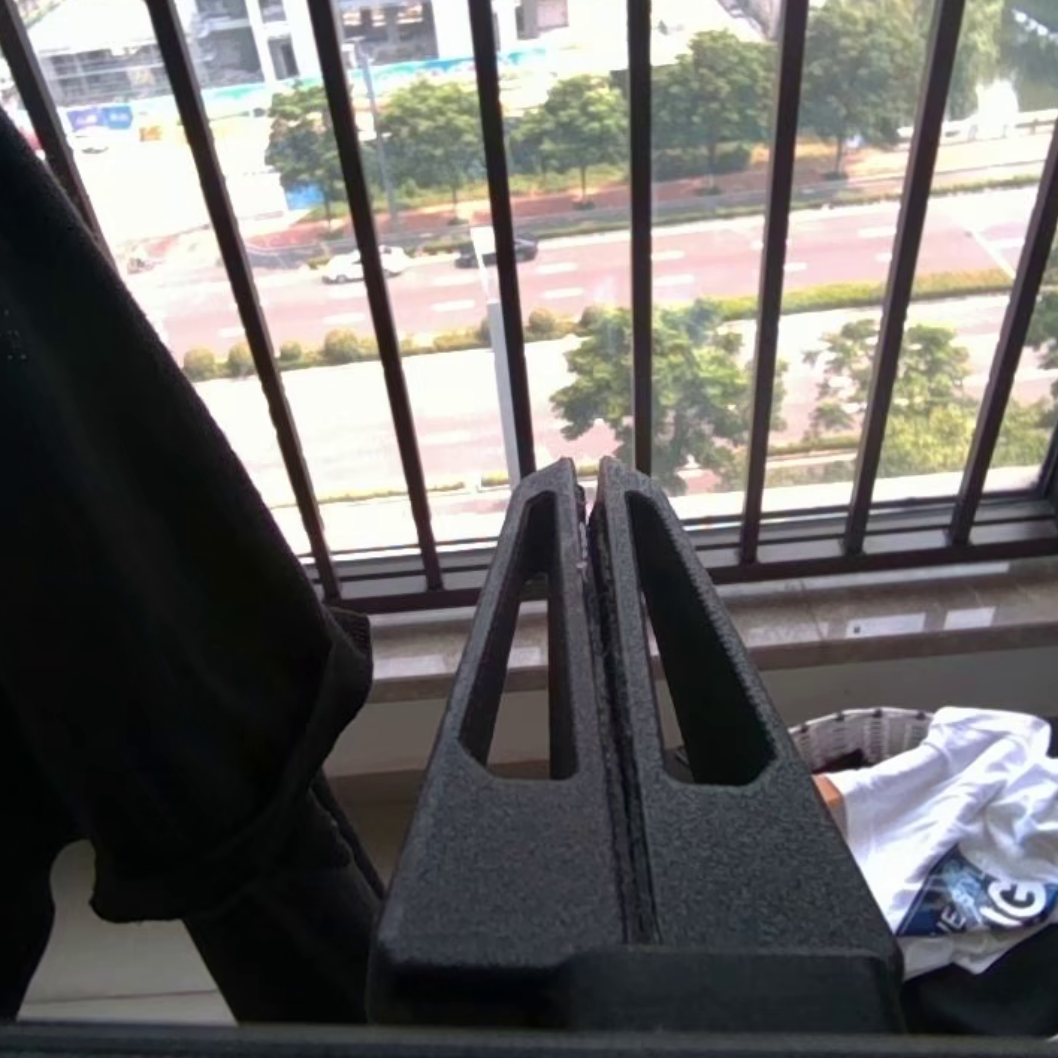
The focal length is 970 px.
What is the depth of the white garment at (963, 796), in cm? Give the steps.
Physical size ≈ 21.3 cm
Opposite edges: (931, 720), (1025, 937)
Size in pixels = √((1025 - 931)² + (937 - 720)²) = 236 px
Distance = focal length × physical size / size in pixels = 970 × 21.3 / 236 = 87.5 cm
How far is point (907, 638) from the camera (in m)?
1.17
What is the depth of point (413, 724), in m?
1.26
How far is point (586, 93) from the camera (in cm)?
87.9
